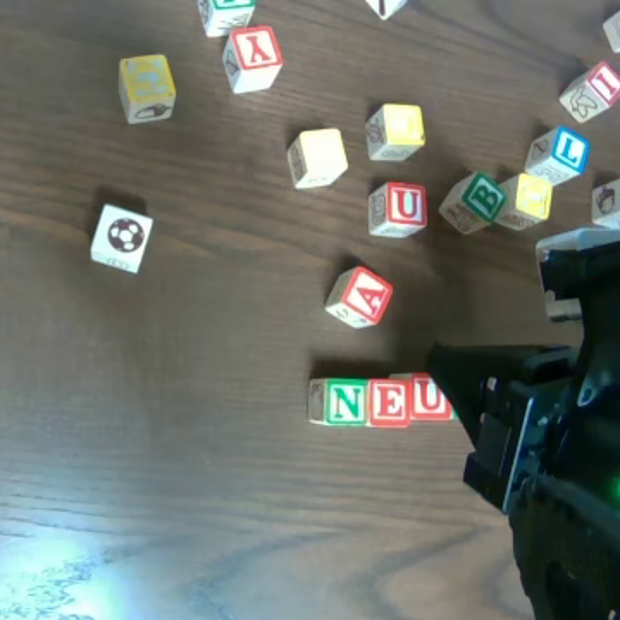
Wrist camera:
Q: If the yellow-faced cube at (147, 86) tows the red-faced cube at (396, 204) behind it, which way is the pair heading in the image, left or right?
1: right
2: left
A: 2: left
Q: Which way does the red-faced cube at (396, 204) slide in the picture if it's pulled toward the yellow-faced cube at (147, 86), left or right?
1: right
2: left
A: 2: left
